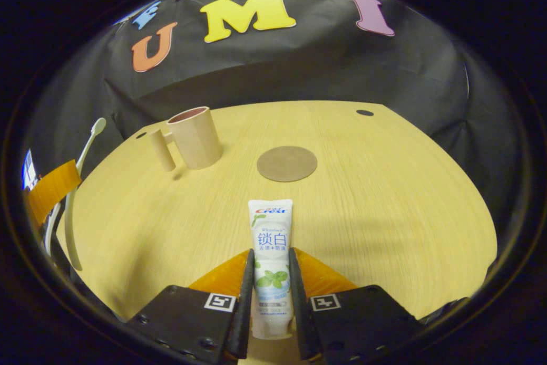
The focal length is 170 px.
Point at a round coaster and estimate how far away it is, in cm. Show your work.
Pixel: (287, 162)
Edges: (257, 164), (316, 164)
Size in pixels = 316 - 257 = 59 px
Physical size ≈ 9.9 cm
Depth = focal length × physical size / size in pixels = 170 × 9.9 / 59 = 28.5 cm
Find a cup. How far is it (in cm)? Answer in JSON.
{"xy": [192, 133], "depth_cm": 23.0}
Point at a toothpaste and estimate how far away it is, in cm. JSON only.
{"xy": [269, 212], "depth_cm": 17.4}
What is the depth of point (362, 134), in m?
0.34
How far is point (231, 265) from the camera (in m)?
0.11
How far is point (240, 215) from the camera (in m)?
0.20
